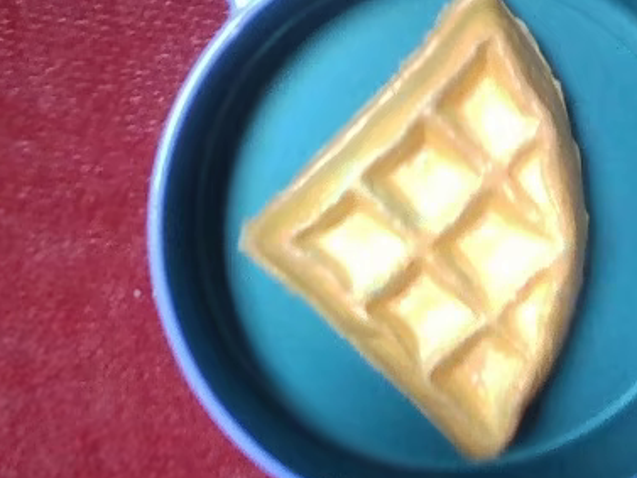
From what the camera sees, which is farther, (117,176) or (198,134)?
(117,176)

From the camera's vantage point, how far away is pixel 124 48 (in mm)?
270

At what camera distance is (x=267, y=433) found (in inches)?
9.91

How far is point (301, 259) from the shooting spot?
0.240 m

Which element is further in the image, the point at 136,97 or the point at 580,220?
the point at 136,97

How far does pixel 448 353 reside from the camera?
236 millimetres

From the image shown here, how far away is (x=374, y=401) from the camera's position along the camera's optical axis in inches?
10.73

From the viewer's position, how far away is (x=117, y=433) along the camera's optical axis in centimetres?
28.3

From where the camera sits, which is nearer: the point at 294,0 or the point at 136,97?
the point at 294,0

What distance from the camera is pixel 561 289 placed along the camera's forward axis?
232 mm

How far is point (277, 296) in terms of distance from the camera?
0.892 ft

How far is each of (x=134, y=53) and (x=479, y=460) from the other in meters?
0.139

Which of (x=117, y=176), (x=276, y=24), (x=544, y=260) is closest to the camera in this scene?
(x=544, y=260)

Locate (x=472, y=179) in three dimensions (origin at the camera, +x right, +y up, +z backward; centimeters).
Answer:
(3.5, 1.3, -23.3)

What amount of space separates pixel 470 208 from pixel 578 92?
0.052 meters

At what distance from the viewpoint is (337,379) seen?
0.273m

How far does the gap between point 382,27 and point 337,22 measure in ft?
0.038

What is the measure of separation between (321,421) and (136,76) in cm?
10.4

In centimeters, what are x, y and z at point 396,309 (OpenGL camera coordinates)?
(1.8, -1.7, -23.9)

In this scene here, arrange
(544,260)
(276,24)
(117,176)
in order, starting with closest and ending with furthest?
1. (544,260)
2. (276,24)
3. (117,176)

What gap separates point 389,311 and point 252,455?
4.7 cm

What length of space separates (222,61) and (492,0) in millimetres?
63

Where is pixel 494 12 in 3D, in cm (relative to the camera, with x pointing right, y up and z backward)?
(3.9, 5.0, -23.2)
